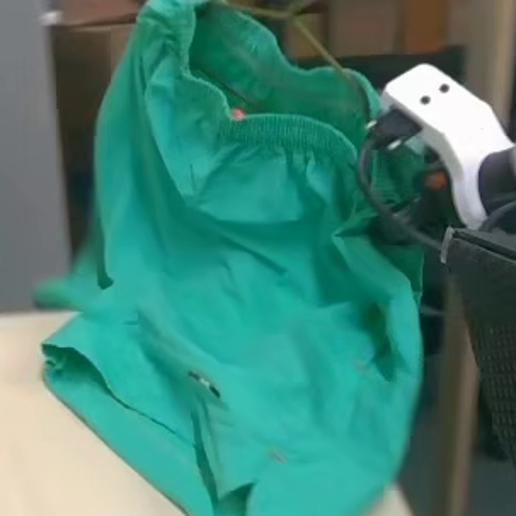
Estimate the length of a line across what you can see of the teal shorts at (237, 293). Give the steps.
Actual span ~ 27.5 cm
Endpoints: (85, 242), (423, 357)
Span in the image = sqrt((423 - 85)**2 + (357 - 242)**2) = 357 px
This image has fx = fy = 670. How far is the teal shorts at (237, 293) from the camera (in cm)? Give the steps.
Depth = focal length * actual span / span in the image = 670 * 27.5 / 357 = 51.6 cm
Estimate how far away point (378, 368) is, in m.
0.447
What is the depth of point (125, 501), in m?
0.364
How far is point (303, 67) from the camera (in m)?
0.561
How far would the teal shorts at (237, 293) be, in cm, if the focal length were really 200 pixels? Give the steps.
Depth = focal length * actual span / span in the image = 200 * 27.5 / 357 = 15.4 cm
